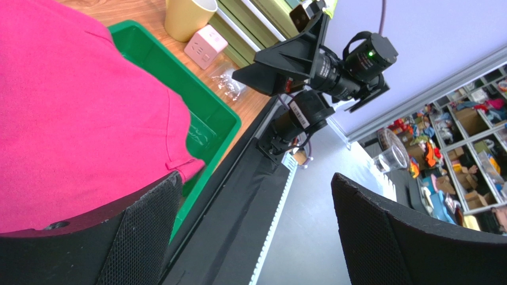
What direction, left or right, puts the gripper in line with the cloth at pixel (96, 120)? -> left
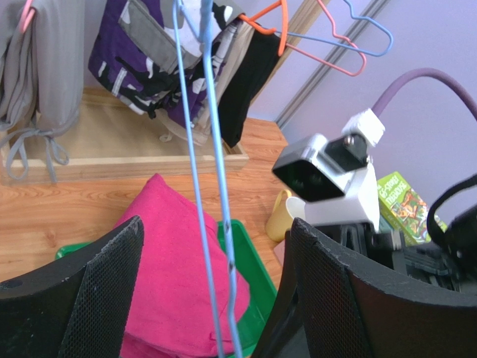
What direction, left or right, puts the gripper in line with the cloth at pixel (42, 51)? -> left
